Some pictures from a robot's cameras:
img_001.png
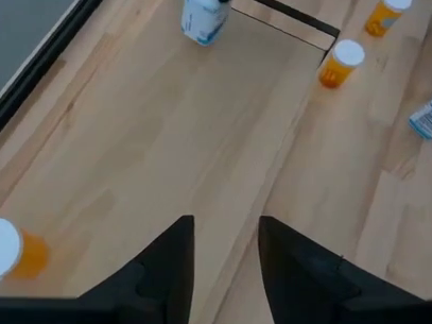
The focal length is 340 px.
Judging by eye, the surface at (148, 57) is 37.6 centimeters from the camera.
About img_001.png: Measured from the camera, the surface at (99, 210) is 31.2 centimeters away.
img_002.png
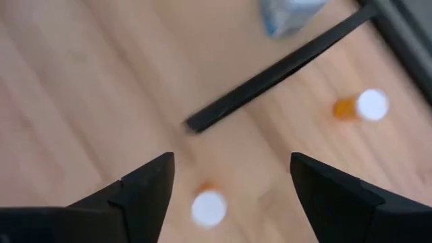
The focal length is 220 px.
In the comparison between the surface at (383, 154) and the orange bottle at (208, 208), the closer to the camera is the orange bottle at (208, 208).
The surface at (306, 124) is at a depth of 36.9 centimeters.
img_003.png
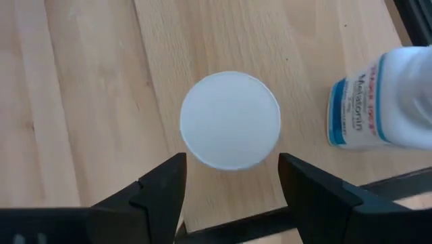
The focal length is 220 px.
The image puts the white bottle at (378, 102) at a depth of 11.1 centimeters.
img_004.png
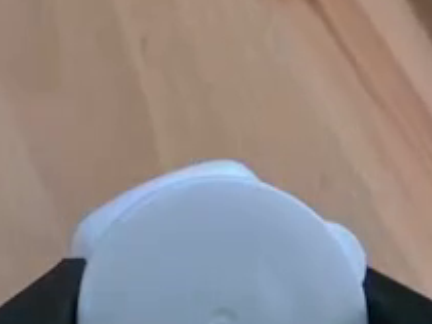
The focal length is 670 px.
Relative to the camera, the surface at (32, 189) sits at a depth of 17.7 centimeters.
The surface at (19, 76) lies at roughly 18.2 centimeters from the camera.
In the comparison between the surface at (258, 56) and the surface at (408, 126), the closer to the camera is the surface at (258, 56).
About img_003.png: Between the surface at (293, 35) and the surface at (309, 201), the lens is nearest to the surface at (309, 201).
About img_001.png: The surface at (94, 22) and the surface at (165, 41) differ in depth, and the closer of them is the surface at (165, 41).
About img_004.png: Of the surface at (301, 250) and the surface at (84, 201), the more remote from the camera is the surface at (84, 201).
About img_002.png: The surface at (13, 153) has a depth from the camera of 34.1 centimeters.
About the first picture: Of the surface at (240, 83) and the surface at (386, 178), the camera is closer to the surface at (240, 83).
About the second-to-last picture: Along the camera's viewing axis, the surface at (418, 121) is 9.1 centimeters out.
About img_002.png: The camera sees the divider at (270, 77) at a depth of 18.4 centimeters.
